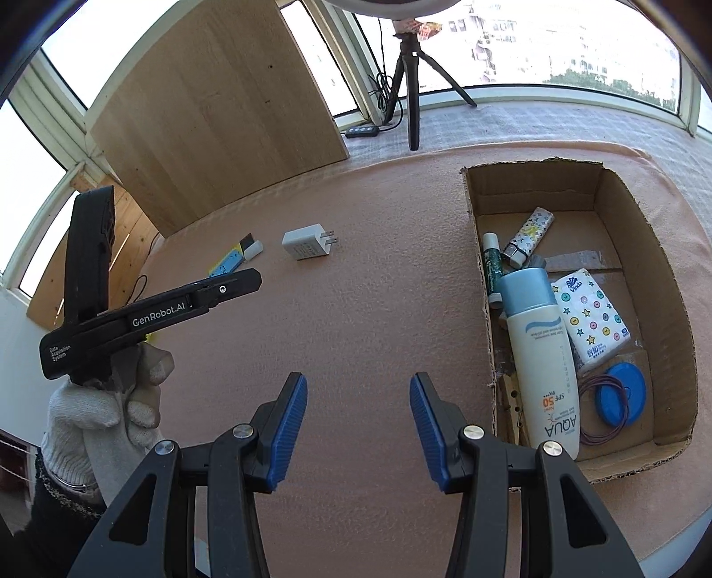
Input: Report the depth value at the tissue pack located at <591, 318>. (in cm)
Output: Maybe 14.7 cm.
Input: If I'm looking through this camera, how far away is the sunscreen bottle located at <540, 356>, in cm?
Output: Roughly 14.6 cm.
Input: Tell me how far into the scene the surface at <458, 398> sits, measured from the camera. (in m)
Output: 0.197 m, roughly.
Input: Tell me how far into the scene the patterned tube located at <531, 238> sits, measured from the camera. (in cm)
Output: Roughly 21.0 cm.
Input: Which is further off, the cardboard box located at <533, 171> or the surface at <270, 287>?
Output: The farther one is the surface at <270, 287>.
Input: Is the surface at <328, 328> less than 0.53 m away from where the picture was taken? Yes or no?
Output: yes
